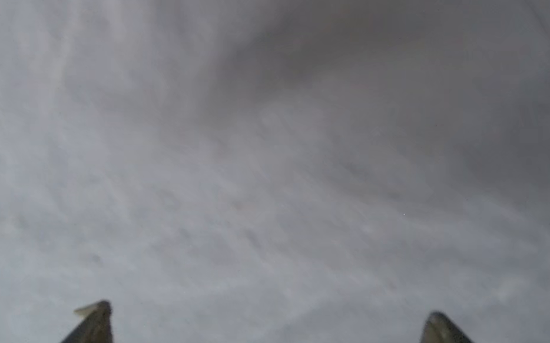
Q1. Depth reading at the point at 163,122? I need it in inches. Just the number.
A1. 6.3

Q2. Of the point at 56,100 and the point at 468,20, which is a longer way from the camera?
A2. point at 56,100

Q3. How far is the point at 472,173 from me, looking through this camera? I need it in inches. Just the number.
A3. 5.0

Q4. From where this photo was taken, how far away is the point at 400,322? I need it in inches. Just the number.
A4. 6.0

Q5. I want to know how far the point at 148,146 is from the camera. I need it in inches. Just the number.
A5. 6.5

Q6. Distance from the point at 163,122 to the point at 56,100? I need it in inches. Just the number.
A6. 2.2

